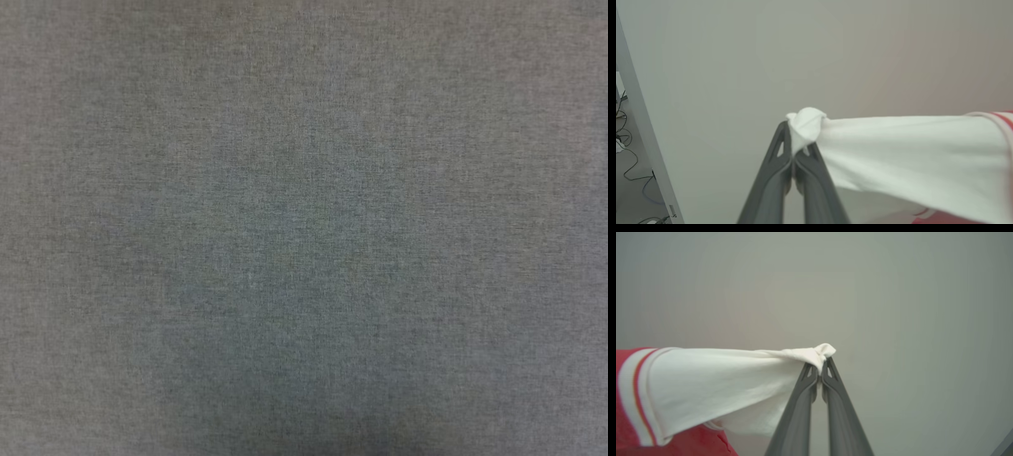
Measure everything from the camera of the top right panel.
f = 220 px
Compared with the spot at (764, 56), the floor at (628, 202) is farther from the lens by 58.0cm.
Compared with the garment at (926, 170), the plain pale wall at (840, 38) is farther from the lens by 11.5cm.
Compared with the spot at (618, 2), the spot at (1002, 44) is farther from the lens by 5.2cm.
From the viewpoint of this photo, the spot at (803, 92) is 28.8cm away.
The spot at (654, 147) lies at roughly 31.4cm from the camera.
